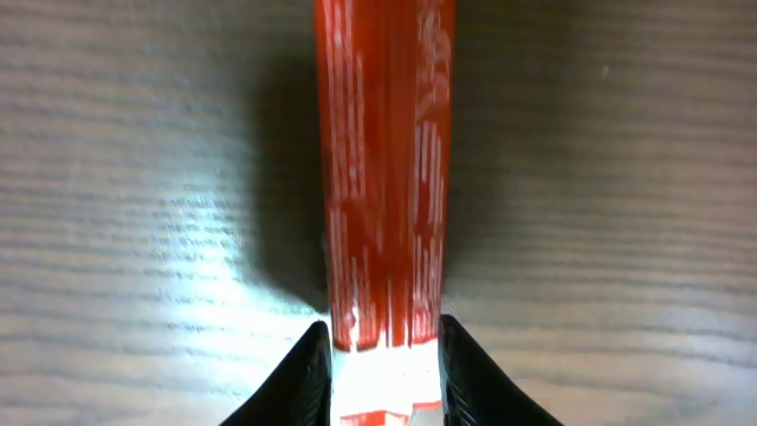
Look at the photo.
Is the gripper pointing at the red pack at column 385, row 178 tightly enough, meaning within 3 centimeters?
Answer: No
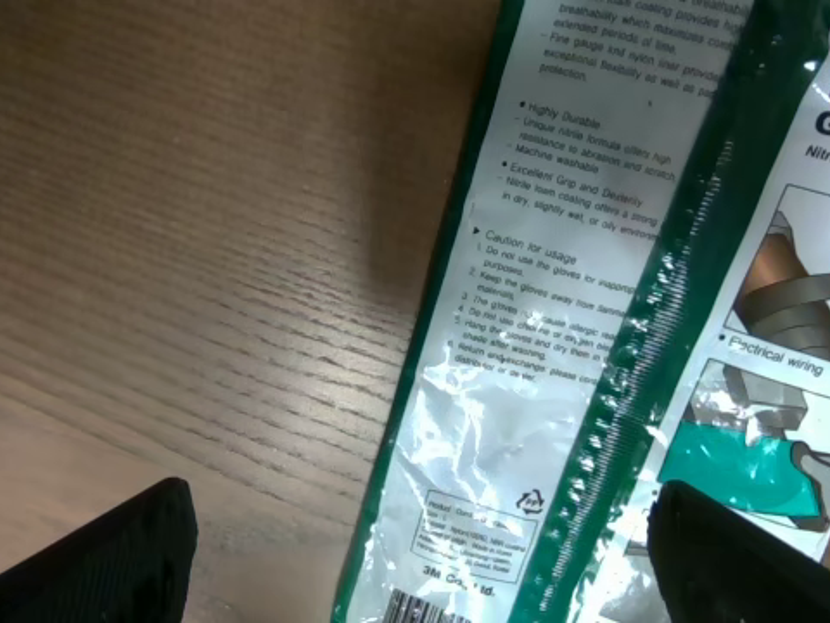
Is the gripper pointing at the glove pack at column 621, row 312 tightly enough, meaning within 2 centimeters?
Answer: No
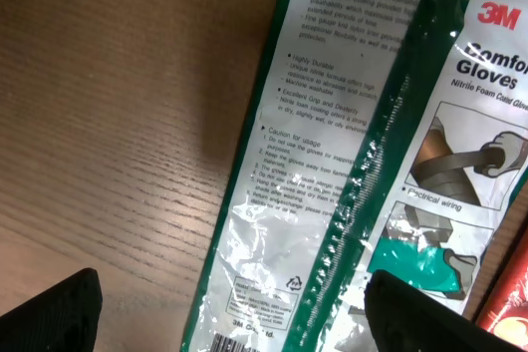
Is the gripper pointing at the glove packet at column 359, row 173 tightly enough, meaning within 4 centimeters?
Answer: No
